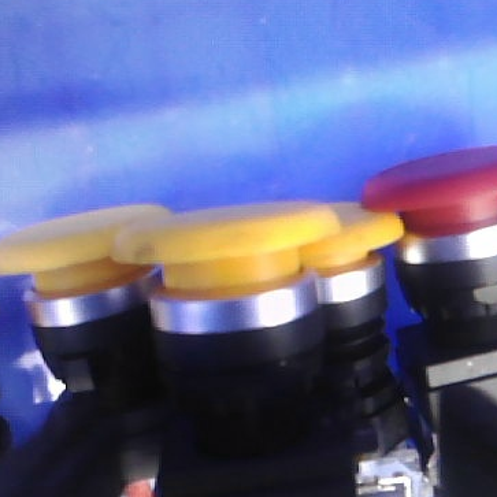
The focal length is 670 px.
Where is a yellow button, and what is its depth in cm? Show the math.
Pixel: (233, 245)
Endpoints: (114, 257), (321, 238)
Apparent size = √((321 - 114)² + (257 - 238)²) = 208 px
Real size ≈ 3.3 cm
Depth = focal length × real size / apparent size = 670 × 3.3 / 208 = 10.6 cm
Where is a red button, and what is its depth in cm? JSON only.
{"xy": [452, 193], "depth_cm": 12.9}
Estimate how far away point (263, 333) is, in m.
0.103
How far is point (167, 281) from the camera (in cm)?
10.8
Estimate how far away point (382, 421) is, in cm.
14.0
